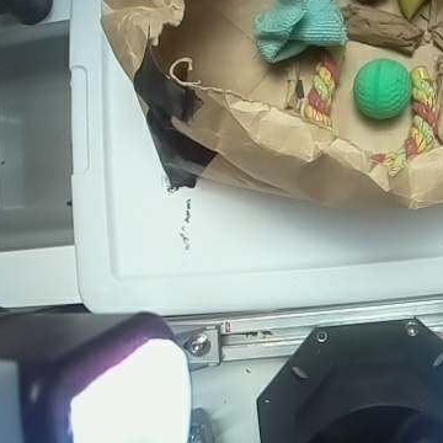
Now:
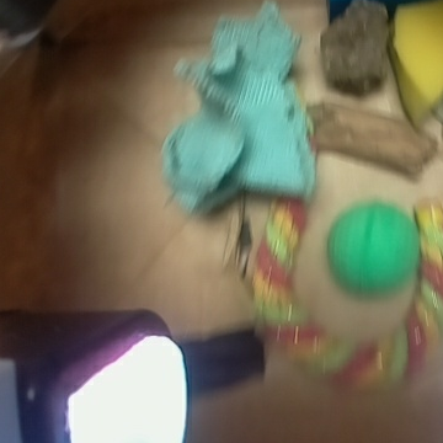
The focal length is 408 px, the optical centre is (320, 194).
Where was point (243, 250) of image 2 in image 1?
[298, 97]
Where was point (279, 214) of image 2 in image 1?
[322, 71]
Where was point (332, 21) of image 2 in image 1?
out of view
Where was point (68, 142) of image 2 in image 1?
[184, 33]
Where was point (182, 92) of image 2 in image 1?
[258, 3]
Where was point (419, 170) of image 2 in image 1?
[412, 50]
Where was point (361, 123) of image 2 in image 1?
[374, 17]
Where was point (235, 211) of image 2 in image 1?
[293, 71]
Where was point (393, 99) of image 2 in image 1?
[394, 5]
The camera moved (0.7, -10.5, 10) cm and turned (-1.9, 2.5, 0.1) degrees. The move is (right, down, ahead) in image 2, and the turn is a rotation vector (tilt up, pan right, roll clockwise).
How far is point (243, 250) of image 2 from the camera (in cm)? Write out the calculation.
In image 1: (298, 97)
Lens distortion: small
Without the rotation = (298, 97) rotated by (1.9, -2.5, -0.1) degrees = (280, 82)
Disparity in y = 82 − 250 = -168 px
Pixels from centre = 82 − 194 = -112 px
Depth = (focal length × move down − pixels from centre × move ahead) ÷ disparity = (408 × (-10.5) − (-112) × 10) ÷ (-168) = (-4284 − (-1120)) ÷ (-168) = -3164 ÷ (-168) = 18.8 cm
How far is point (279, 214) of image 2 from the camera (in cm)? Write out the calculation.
In image 1: (322, 71)
Lens distortion: small
Without the rotation = (322, 71) rotated by (1.9, -2.5, -0.1) degrees = (304, 56)
Disparity in y = 56 − 214 = -158 px
Pixels from centre = 56 − 194 = -138 px
Depth = (focal length × move down − pixels from centre × move ahead) ÷ disparity = (408 × (-10.5) − (-138) × 10) ÷ (-158) = (-4284 − (-1380)) ÷ (-158) = -2904 ÷ (-158) = 18.4 cm
